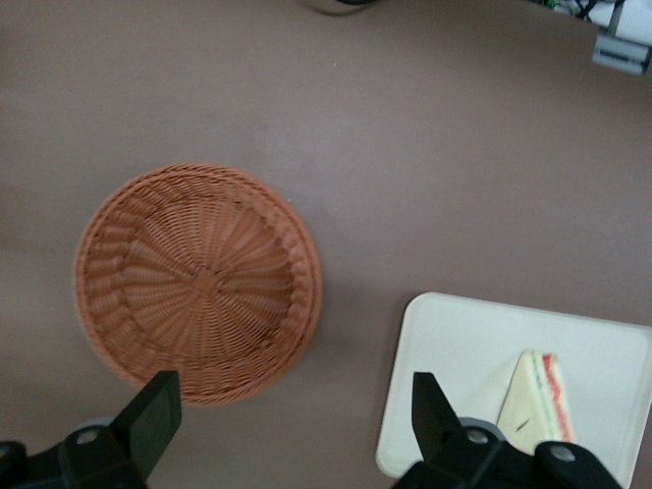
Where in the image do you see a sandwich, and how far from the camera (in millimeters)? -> column 540, row 402, 504 millimeters
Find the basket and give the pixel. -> column 199, row 279
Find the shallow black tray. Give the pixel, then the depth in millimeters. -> no shallow black tray in this image
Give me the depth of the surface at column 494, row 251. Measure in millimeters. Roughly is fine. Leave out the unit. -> 540
